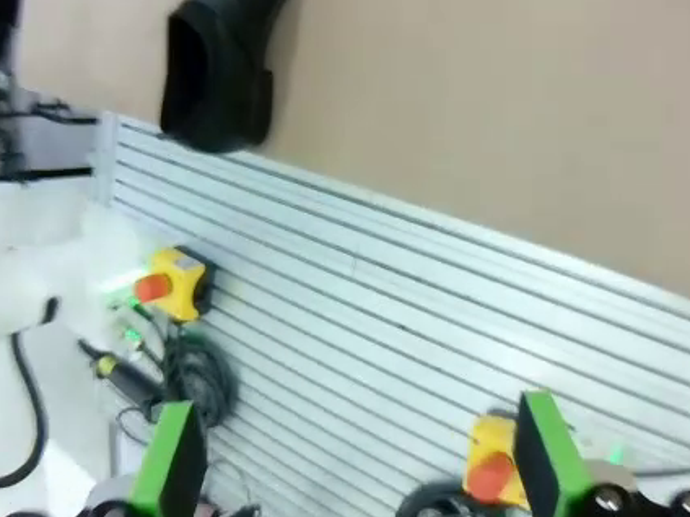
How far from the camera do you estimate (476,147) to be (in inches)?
16.80

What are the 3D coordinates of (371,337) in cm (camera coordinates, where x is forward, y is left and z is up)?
(68.0, -3.1, -9.1)

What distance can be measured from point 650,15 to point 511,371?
37.7 centimetres

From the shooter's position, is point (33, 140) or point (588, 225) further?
point (33, 140)

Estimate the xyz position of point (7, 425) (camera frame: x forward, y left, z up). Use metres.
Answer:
(1.259, 0.833, -0.417)

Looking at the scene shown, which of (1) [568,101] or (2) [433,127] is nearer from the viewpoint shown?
(1) [568,101]

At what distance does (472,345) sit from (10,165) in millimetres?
2771

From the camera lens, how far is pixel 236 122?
19.30 inches

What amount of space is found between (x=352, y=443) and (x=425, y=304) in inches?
8.69

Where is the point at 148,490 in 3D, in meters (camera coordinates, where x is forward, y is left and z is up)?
(0.101, 0.037, -0.044)

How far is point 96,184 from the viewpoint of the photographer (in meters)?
0.936

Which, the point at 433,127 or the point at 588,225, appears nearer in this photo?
the point at 588,225

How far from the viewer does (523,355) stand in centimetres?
57.7

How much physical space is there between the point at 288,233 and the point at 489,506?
399 mm

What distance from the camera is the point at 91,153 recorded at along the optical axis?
2152mm

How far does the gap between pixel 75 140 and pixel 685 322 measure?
232.3cm

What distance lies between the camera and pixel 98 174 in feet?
3.050

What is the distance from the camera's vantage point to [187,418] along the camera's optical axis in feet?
0.417

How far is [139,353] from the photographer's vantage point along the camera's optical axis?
882 mm

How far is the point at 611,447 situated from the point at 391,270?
30.3cm

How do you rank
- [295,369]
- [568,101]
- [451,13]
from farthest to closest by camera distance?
[295,369] → [451,13] → [568,101]

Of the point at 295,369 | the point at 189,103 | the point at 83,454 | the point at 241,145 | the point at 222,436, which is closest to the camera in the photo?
the point at 189,103

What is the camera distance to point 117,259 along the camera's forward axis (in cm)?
82.7
